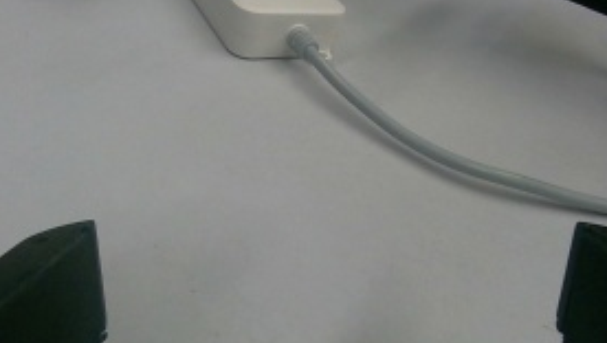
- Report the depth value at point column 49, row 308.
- 68 mm.
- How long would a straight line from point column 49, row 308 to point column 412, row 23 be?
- 350 mm.
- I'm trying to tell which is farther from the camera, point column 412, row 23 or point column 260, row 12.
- Point column 412, row 23.
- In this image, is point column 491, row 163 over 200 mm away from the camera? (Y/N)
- Y.
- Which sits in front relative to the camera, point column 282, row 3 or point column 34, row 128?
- Point column 34, row 128.
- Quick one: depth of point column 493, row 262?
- 204 mm.
